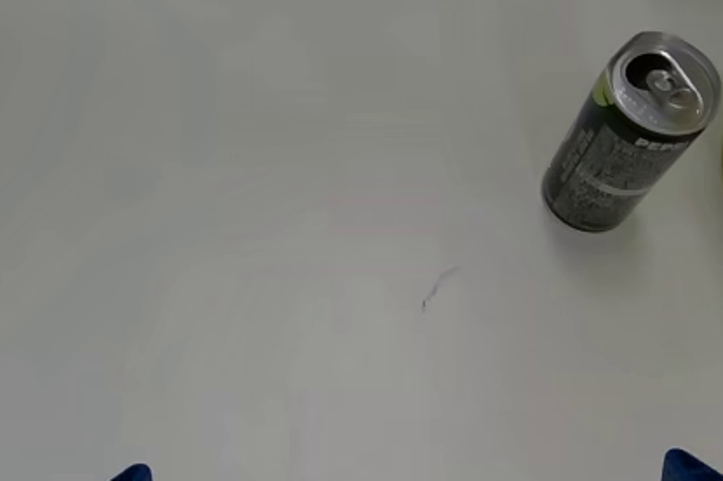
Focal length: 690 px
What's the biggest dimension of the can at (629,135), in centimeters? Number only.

11.0

